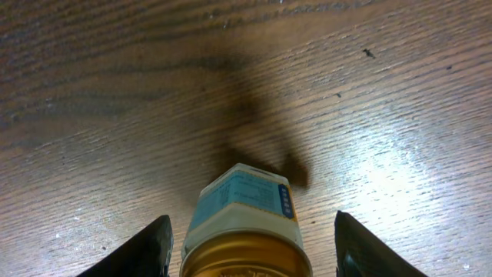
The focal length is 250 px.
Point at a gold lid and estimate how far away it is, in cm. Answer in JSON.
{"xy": [241, 253], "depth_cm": 6.7}
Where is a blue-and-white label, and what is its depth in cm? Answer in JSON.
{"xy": [244, 188], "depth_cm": 8.8}
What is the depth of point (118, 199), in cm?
11.8
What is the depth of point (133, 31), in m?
0.092
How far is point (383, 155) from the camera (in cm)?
10.6
